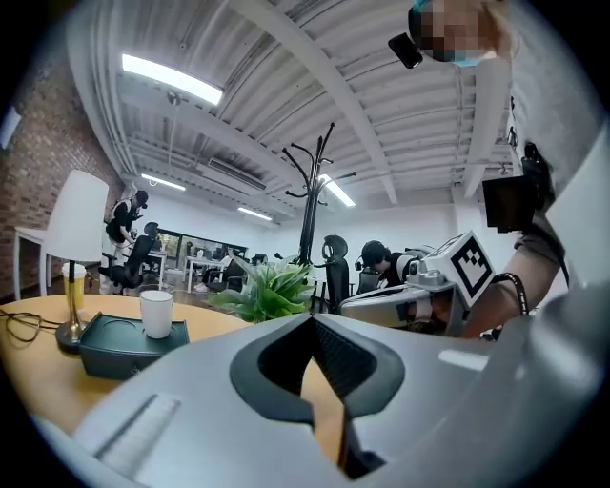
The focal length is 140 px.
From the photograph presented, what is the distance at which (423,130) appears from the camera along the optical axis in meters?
1.456

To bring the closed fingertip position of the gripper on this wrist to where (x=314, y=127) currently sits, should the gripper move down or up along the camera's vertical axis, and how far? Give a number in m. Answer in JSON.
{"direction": "up", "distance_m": 1.811}

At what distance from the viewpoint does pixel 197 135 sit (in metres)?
1.981

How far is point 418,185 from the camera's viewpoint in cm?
278.5

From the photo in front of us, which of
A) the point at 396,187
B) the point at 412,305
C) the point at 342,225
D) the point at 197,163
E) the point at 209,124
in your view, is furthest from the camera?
the point at 342,225

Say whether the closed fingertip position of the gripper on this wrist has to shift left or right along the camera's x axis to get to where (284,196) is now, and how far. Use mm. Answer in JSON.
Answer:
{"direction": "left", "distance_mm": 794}

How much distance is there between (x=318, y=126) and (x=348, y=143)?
23.00 inches

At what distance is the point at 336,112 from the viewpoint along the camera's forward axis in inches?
62.16

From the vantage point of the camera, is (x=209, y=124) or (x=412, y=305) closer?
(x=412, y=305)

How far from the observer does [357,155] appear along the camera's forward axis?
2.381 m

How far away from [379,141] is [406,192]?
179.1 centimetres

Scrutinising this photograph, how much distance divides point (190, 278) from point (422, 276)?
371.1 centimetres

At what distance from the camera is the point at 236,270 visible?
2.552 metres

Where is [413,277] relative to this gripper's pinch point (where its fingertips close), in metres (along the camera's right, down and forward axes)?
(0.139, -0.003, 0.068)

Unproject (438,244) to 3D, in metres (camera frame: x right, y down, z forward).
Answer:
(2.853, 0.052, 2.586)

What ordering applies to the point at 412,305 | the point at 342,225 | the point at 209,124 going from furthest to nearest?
the point at 342,225 > the point at 209,124 > the point at 412,305

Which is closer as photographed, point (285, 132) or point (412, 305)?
point (412, 305)

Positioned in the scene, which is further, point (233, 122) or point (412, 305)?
point (233, 122)

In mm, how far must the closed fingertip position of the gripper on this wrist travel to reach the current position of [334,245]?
906

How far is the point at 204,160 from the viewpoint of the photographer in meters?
2.638

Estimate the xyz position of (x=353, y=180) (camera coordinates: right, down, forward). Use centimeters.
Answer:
(100.5, -140.8, 311.2)

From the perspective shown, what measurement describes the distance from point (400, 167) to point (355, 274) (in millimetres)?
2707

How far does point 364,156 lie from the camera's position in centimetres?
235.8

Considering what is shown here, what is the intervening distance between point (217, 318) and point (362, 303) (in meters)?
0.629

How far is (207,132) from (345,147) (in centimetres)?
226.4

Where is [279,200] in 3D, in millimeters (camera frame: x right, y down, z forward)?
(-994, -1413, 4791)

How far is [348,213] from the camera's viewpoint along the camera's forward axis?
404.8cm
